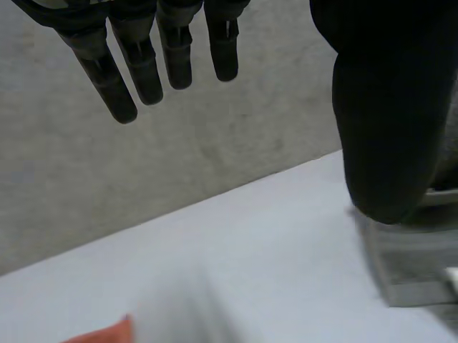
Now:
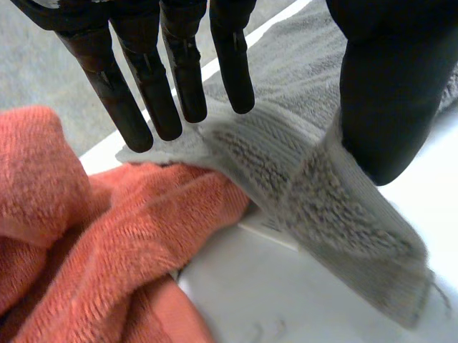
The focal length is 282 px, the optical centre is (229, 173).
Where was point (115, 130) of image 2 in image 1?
[49, 256]
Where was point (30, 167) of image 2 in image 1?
out of view
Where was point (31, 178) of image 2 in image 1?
out of view
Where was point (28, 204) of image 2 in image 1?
out of view
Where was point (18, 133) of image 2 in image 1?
out of view
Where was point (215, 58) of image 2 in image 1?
[171, 212]
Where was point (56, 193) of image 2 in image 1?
out of view
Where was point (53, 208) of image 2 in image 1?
out of view
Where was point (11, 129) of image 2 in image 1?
out of view
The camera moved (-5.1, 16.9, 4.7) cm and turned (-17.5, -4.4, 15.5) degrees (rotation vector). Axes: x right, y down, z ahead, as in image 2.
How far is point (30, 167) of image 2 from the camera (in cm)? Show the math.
In image 1: out of view, so can't triangulate
Estimated depth ≈ 14.4 cm
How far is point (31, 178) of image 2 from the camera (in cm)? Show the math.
In image 1: out of view, so can't triangulate
Estimated depth ≈ 14.3 cm
